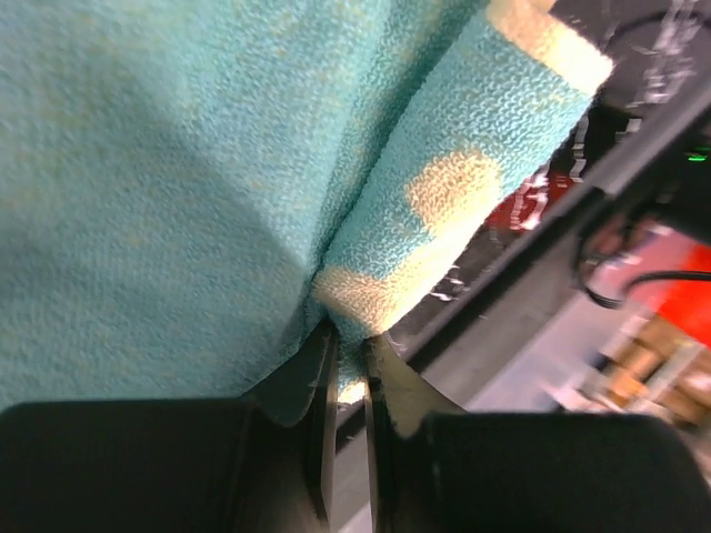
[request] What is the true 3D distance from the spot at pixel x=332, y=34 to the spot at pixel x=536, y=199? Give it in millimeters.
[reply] 165
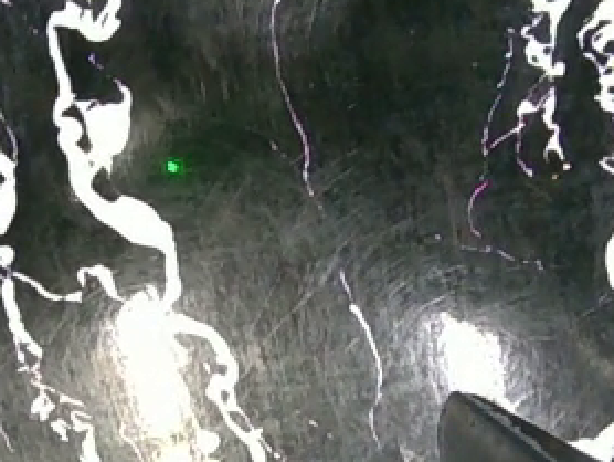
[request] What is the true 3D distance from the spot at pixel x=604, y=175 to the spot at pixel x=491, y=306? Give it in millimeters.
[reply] 43
